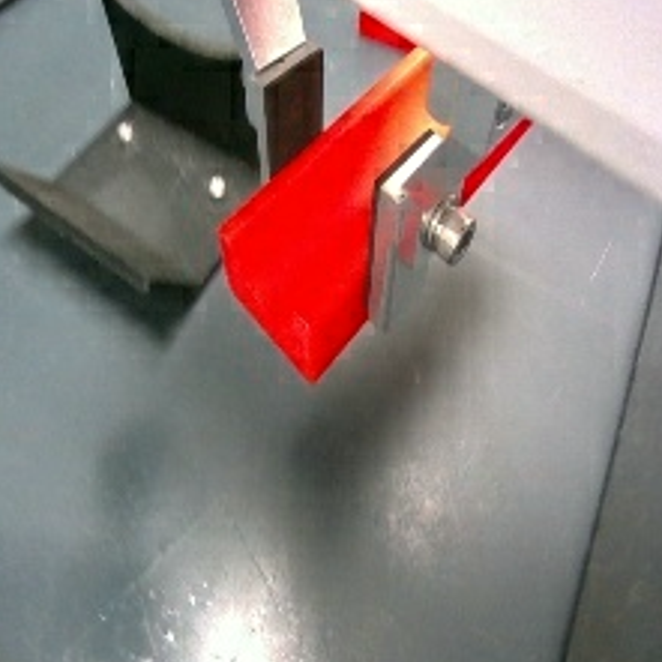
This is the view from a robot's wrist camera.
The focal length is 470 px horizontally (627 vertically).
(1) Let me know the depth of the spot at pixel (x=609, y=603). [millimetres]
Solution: 173 millimetres
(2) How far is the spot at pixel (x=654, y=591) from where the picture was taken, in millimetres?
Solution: 166 millimetres
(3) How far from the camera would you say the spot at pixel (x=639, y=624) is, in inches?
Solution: 6 inches
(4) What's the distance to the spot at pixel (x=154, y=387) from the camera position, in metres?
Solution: 0.23 metres
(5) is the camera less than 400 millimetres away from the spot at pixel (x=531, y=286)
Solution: Yes
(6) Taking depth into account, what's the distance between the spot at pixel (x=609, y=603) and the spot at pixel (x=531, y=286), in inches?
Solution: 5 inches
